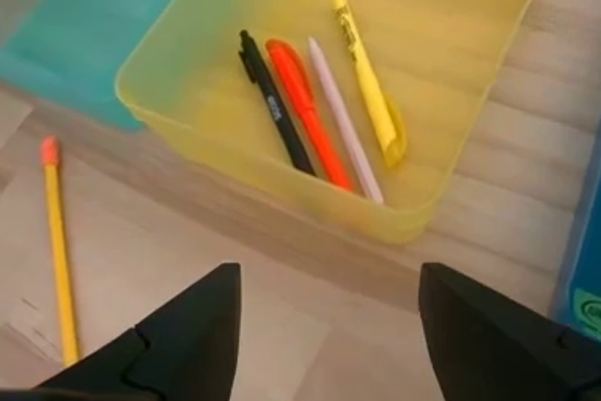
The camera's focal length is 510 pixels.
<question>Tell me how far into the scene the yellow bin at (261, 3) sits, measured from the camera. (in millimetres)</question>
<answer>about 369 millimeters</answer>
<question>wrist camera: gripper needs up or down to point at the yellow bin?</question>
<answer>up</answer>
<question>Give the lateral move that would center the gripper on the yellow bin. (in millimetres)</question>
<answer>left 34 millimeters</answer>
